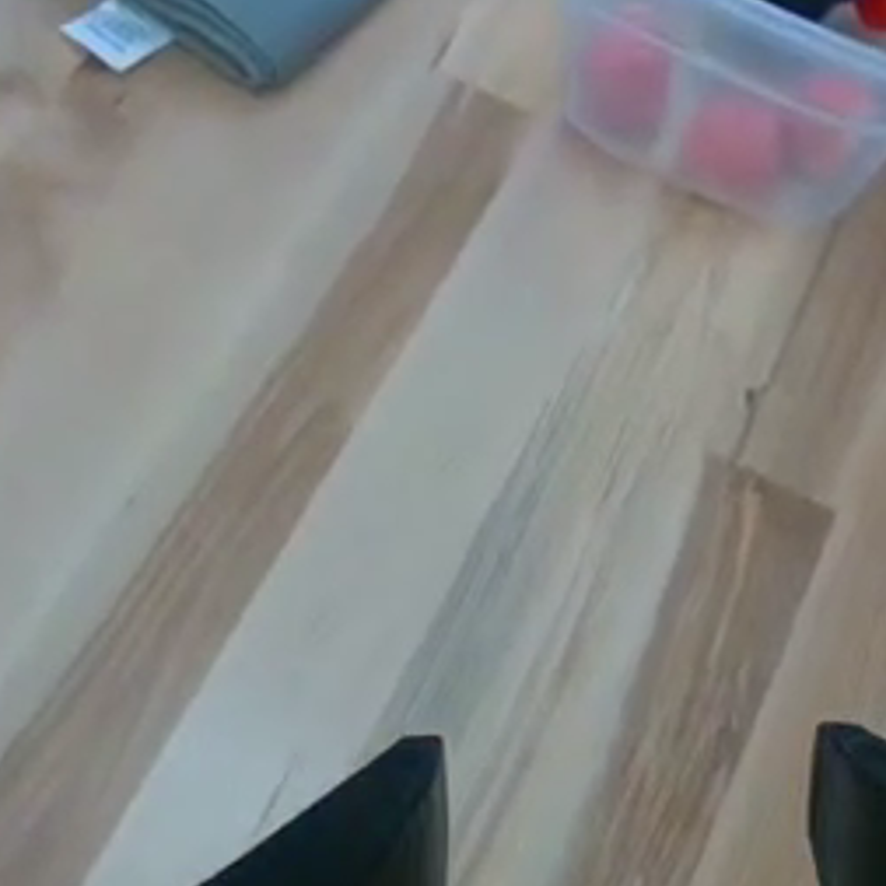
Q1. After the wrist spins the camera 360 degrees about its viewing axis, where does the pink fruit at pixel <737, 138> appear, left or right?
Options: left | right
A1. right

Q2. Would lifting the pink fruit at pixel <737, 138> straight up in the picture leave it on the left side of the image?
Options: yes | no
A2. no

